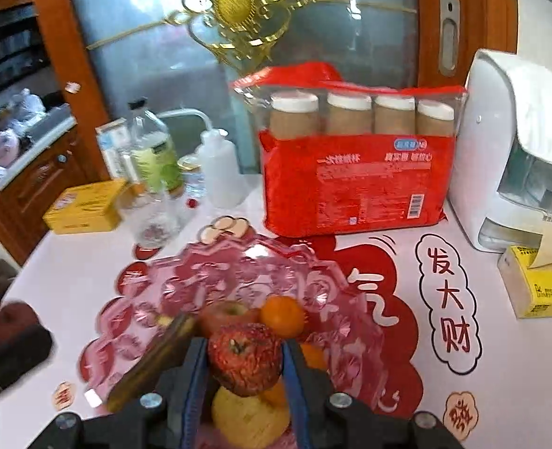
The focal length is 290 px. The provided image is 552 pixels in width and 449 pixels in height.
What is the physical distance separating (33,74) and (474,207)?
2.423 metres

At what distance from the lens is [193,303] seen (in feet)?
1.021

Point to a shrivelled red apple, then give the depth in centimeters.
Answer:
[245,358], 10.1 centimeters

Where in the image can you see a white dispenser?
(526, 153)

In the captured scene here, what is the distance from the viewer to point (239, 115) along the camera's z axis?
53.5 centimetres

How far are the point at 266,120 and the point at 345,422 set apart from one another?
0.321 meters

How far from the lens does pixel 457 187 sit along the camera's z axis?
16.08 inches

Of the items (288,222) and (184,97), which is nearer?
(288,222)

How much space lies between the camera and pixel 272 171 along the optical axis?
35.8 centimetres

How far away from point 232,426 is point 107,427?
157 mm

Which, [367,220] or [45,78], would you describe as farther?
[45,78]

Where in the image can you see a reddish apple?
(226, 316)

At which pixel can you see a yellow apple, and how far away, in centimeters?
(251, 422), 17.7 centimeters

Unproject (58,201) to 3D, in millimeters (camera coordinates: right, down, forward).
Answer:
(-460, -68, 489)

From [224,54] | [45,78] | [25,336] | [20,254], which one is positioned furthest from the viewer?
[45,78]

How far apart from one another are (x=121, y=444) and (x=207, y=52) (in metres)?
0.550

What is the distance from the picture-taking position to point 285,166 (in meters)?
0.344

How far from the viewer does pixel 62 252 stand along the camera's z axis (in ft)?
1.436

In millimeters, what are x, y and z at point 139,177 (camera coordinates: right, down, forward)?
(-262, -99, 515)

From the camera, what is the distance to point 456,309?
31.1 centimetres

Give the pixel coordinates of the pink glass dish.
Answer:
(196, 284)

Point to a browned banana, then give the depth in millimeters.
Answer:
(153, 360), 194 millimeters

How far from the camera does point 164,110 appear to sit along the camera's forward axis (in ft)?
1.706
